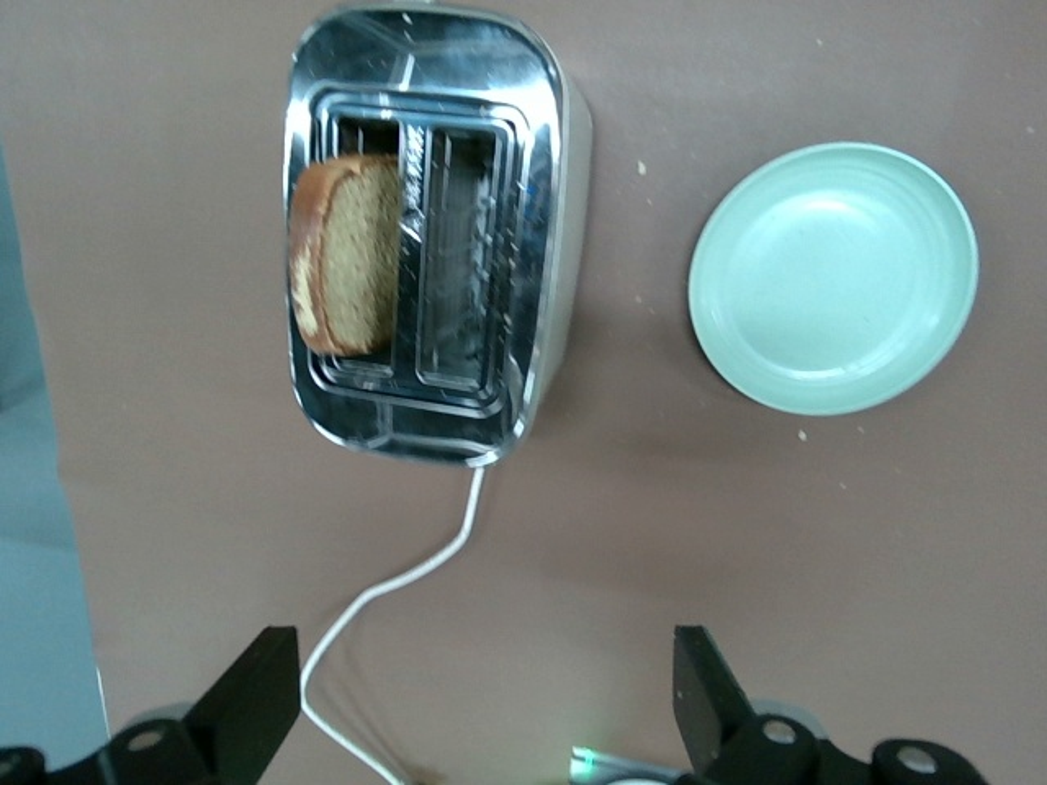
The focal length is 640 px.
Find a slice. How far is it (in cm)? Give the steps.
Location: (344, 244)
Edges: (340, 355), (346, 157)
Size in pixels = sqrt((346 - 340)^2 + (355 - 157)^2) = 198 px
Actual size: about 10.2 cm
Distance from the camera = focal length * actual size / size in pixels = 640 * 10.2 / 198 = 33.0 cm
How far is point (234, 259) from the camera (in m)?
0.56
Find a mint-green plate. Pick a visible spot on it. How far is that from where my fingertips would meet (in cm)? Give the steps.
Where the fingertips would meet: at (489, 639), depth: about 16.4 cm
Mint-green plate: at (835, 269), depth: about 47.6 cm
Ahead = object depth - fingertip depth = 47.6 - 16.4 = 31.2 cm
Right of the fingertips: about 24.1 cm
Down from the fingertips: about -16.1 cm
Distance = sqrt(ahead^2 + right^2 + down^2) = sqrt(31.2^2 + 24.1^2 + (-16.1)^2) = 42.6 cm
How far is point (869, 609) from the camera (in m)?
0.57
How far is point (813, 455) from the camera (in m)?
0.53
